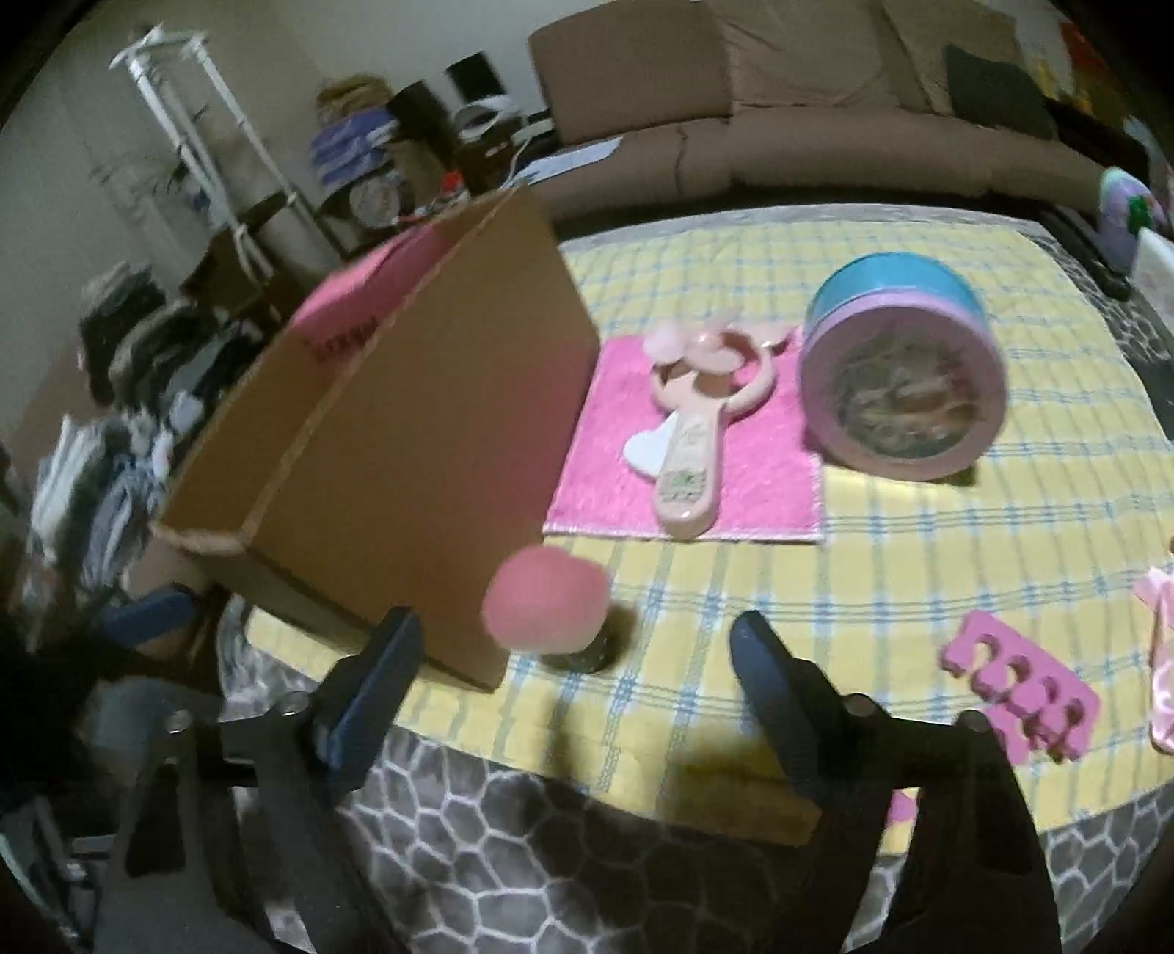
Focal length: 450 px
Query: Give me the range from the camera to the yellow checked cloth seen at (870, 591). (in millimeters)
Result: 170
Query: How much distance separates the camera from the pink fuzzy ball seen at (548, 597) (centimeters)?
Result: 15.7
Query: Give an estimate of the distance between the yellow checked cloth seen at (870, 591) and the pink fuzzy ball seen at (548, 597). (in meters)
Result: 0.145
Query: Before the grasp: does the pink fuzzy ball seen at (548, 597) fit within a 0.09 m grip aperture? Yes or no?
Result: Yes
